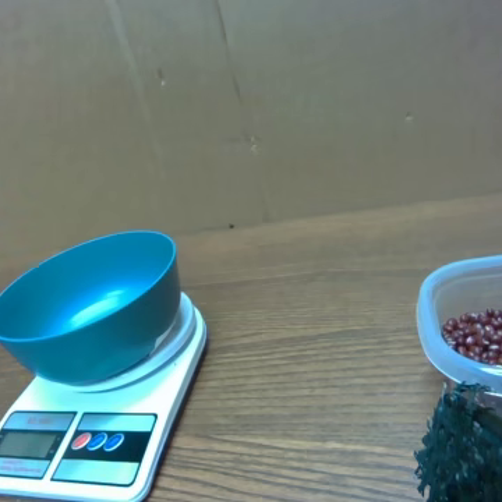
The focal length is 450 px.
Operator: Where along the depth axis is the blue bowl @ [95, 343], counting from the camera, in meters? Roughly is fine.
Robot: Close to 0.32 m.
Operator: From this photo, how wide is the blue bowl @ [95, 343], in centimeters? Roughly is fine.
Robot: 14 cm wide.
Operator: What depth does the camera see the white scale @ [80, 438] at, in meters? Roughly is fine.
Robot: 0.34 m or so.
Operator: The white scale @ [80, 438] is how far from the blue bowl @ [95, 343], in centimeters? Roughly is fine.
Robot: About 8 cm, straight-line.
